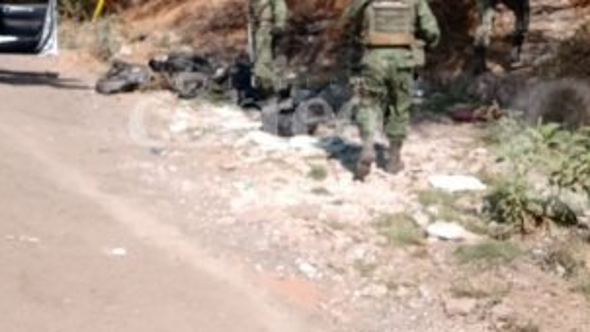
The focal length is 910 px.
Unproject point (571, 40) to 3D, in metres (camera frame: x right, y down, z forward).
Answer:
(2.51, -1.15, 8.30)

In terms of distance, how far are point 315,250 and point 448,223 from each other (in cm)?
89

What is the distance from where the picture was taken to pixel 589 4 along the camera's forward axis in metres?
9.66

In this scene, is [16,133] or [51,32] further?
[51,32]

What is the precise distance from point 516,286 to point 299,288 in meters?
1.10

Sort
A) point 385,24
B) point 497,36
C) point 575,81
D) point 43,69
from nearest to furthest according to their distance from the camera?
point 385,24, point 575,81, point 497,36, point 43,69

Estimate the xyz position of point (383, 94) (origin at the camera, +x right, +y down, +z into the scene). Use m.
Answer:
(0.64, -0.52, 6.60)

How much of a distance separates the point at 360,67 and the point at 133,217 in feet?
6.71

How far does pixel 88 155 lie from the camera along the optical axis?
7508 mm

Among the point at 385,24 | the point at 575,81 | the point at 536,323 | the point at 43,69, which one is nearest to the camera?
the point at 536,323

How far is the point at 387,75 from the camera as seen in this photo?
6.54m

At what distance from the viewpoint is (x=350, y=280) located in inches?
193

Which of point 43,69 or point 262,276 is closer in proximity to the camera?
point 262,276

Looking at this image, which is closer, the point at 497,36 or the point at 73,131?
the point at 73,131

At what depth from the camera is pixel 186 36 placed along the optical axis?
573 inches

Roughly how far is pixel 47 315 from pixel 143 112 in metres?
5.36

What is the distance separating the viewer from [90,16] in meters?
21.7

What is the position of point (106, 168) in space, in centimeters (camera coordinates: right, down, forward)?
(-148, 2, 709)

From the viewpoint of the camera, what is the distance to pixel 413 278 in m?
4.89

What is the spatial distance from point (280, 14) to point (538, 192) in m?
4.08

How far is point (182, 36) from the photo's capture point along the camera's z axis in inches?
575

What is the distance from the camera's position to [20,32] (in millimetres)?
10488

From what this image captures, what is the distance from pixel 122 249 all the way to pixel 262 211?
1.12 m
